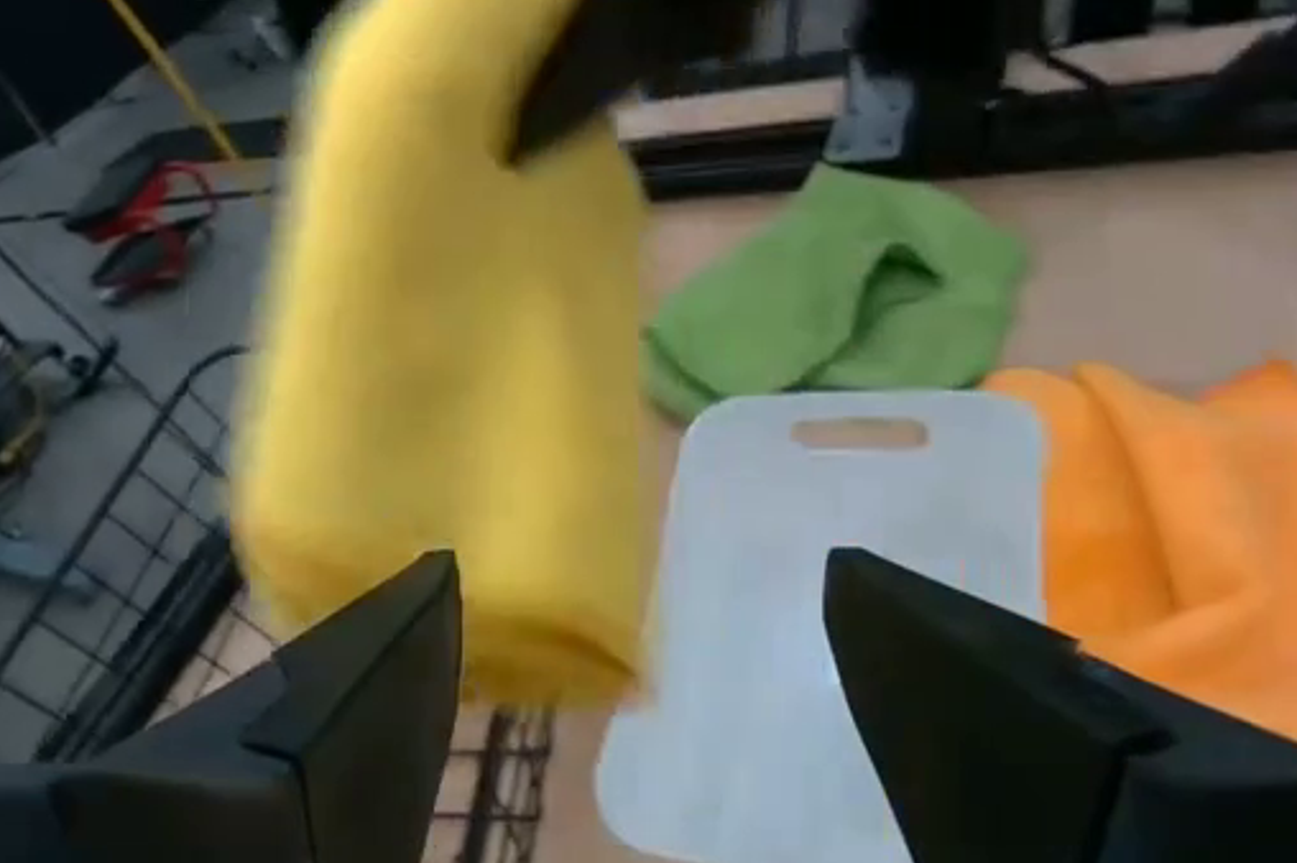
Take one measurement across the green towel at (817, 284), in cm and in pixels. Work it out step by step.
Physical size ≈ 21.4 cm
Edges: (665, 302), (1026, 261)
Size in the image = sqrt((1026 - 665)^2 + (302 - 261)^2) = 363 px
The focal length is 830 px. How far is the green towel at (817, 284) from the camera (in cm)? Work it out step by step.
Distance from the camera = focal length * physical size / size in the image = 830 * 21.4 / 363 = 48.9 cm
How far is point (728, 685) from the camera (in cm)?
36.0
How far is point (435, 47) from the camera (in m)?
0.159
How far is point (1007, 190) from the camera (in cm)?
55.2
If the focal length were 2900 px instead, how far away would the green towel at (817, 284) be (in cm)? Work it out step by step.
Distance from the camera = focal length * physical size / size in the image = 2900 * 21.4 / 363 = 171.0 cm
